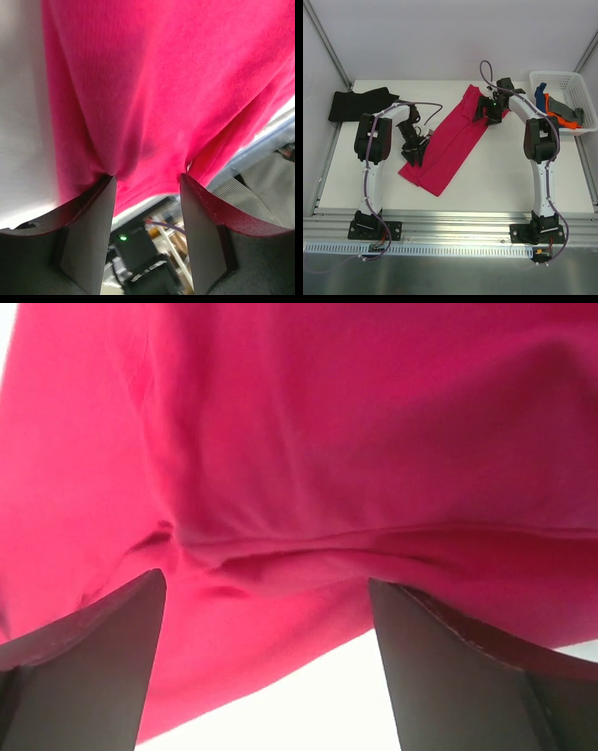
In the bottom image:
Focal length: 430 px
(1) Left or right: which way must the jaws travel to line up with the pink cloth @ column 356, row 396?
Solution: Right.
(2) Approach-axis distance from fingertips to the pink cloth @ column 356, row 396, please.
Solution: 3 cm.
